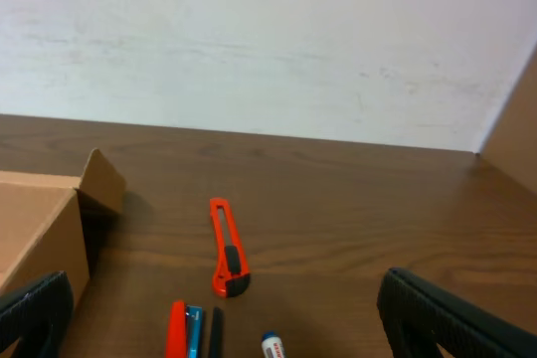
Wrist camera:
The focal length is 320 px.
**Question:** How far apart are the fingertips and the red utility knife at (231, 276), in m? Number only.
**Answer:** 0.216

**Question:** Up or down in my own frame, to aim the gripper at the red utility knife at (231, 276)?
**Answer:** down

